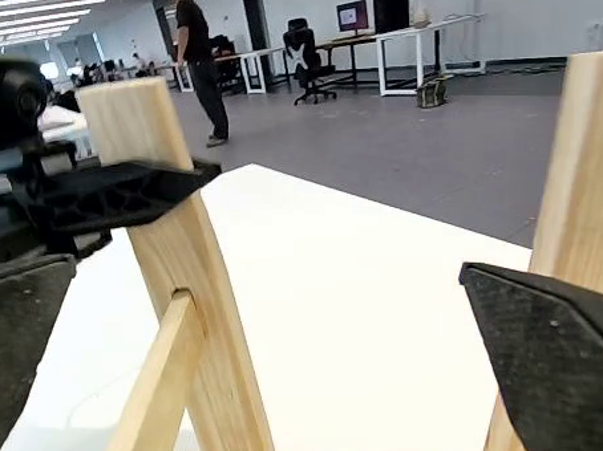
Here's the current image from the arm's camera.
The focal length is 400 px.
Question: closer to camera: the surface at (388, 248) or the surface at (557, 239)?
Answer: The surface at (557, 239).

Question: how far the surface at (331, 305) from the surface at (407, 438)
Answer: 0.161 m.

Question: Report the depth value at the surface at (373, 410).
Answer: 0.288 m.

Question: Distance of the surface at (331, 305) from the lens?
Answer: 0.410 m.

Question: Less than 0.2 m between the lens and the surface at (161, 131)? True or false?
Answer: True.

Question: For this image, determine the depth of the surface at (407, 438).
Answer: 0.264 m.

